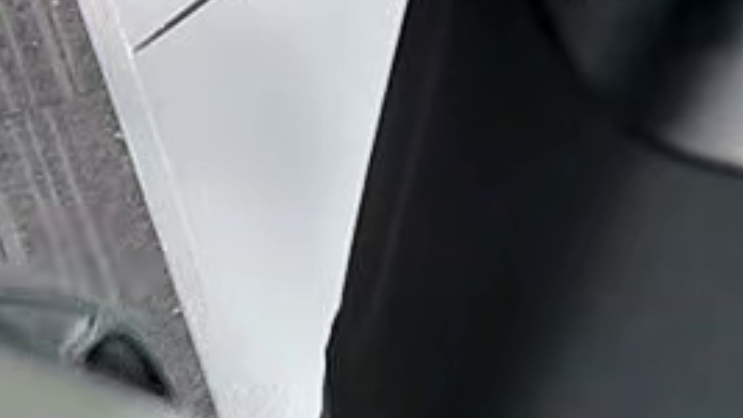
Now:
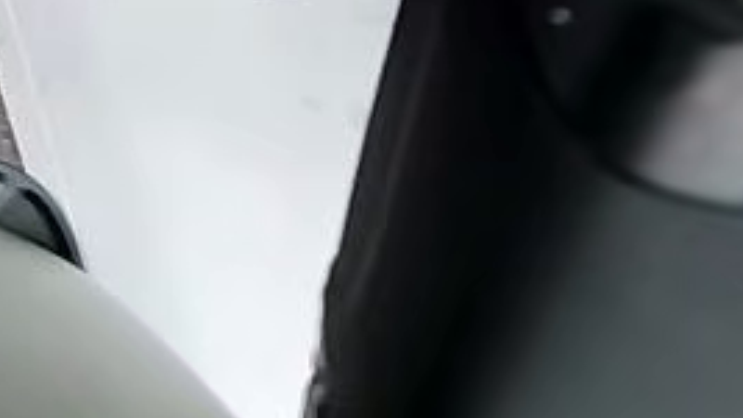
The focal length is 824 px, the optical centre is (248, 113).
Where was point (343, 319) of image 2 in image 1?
on the gripper
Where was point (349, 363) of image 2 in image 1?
on the gripper
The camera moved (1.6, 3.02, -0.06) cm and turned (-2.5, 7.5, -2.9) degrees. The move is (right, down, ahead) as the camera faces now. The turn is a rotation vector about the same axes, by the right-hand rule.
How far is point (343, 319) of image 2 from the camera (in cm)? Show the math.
Same point in image 1: it moves with the camera, so can't triangulate
Depth by eye ~ 6.8 cm
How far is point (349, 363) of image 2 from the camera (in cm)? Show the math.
Same point in image 1: it moves with the camera, so can't triangulate
Depth by eye ~ 6.7 cm
